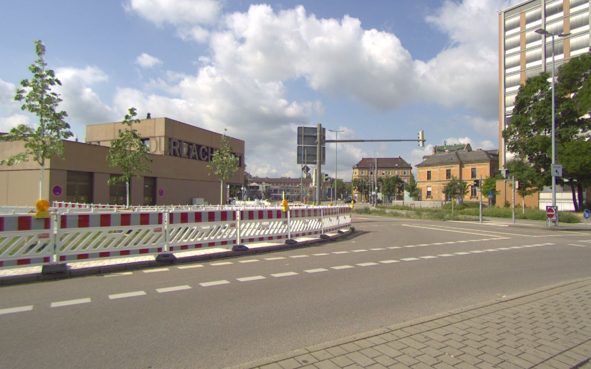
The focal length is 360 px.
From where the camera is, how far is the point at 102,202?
62.9 ft

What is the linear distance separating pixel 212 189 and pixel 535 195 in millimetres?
49844

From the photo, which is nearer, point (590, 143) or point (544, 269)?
point (544, 269)

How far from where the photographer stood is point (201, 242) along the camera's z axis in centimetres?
881

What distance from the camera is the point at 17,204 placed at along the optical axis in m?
20.2

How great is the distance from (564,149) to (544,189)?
804 inches

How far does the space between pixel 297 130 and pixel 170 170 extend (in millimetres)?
11820

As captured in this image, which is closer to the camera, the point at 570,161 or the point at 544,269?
the point at 544,269

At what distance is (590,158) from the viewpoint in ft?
120

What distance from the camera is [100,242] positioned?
11.3 m

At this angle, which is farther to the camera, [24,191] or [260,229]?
[24,191]

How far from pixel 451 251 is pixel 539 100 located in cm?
4003

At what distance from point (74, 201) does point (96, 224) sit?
46.9 ft

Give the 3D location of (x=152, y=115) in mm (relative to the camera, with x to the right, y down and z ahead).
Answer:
(-11555, -5313, 28306)

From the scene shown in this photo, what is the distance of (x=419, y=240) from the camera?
12.1 m

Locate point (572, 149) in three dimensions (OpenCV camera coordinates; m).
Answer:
(27.84, -3.41, 37.26)

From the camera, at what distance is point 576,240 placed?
12731mm

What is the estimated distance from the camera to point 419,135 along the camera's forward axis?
2619 centimetres

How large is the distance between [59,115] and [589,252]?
1516 centimetres

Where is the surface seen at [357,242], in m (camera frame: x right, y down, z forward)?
(2.03, 1.82, 11.72)

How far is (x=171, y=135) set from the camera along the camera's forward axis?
2894 cm

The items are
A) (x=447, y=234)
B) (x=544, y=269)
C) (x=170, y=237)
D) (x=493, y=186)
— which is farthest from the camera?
(x=493, y=186)

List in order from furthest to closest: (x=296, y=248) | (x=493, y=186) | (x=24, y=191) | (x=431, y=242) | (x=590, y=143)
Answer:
1. (x=493, y=186)
2. (x=590, y=143)
3. (x=24, y=191)
4. (x=431, y=242)
5. (x=296, y=248)
